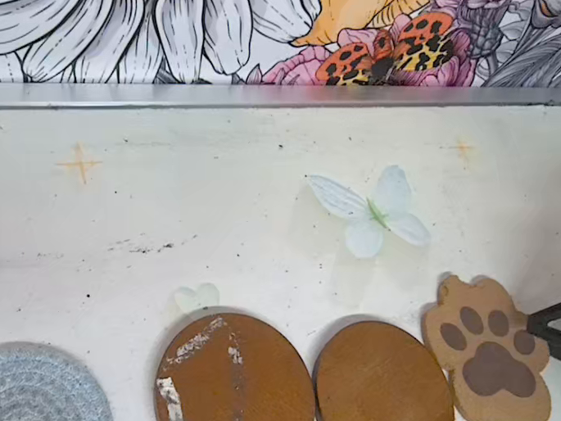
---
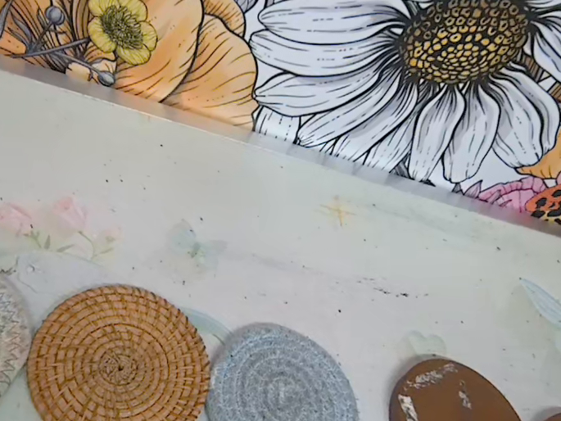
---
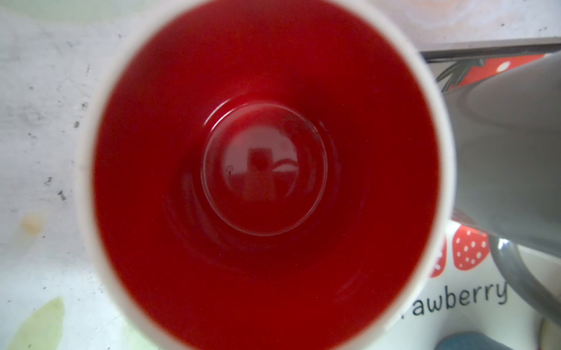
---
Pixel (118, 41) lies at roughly 0.119 m from the camera.
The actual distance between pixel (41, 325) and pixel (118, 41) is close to 0.170 m.
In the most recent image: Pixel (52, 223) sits 0.120 m from the camera.
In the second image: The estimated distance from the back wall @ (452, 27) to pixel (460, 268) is 0.194 m.
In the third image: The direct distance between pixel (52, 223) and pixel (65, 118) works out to 0.061 m.
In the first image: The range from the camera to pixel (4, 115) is 0.421 m.
